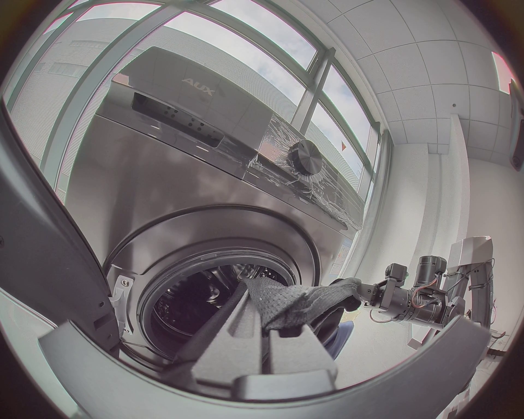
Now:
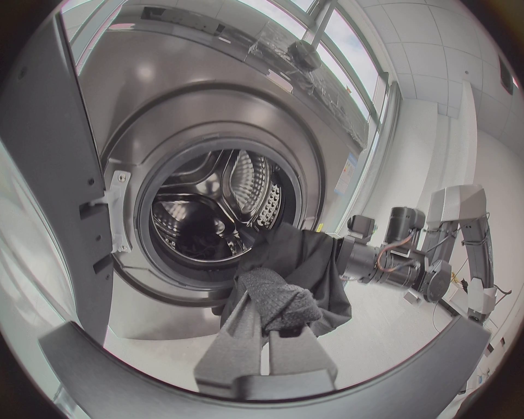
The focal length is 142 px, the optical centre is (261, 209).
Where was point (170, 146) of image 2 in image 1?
[171, 262]
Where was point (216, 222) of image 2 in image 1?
[211, 289]
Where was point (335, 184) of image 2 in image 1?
[329, 270]
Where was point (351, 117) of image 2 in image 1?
[347, 207]
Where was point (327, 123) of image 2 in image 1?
[323, 222]
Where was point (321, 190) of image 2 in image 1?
[315, 278]
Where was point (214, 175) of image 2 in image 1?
hidden
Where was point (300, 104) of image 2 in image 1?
[298, 212]
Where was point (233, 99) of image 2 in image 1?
[231, 217]
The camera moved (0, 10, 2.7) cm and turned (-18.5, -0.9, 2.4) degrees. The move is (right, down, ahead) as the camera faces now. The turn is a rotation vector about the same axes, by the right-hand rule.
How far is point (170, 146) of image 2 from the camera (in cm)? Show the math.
Same point in image 1: (171, 262)
Lens distortion: too large to triangulate
Depth ≈ 15.2 cm
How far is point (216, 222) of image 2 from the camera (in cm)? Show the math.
Same point in image 1: (211, 289)
Lens distortion: too large to triangulate
Depth ≈ 56.7 cm
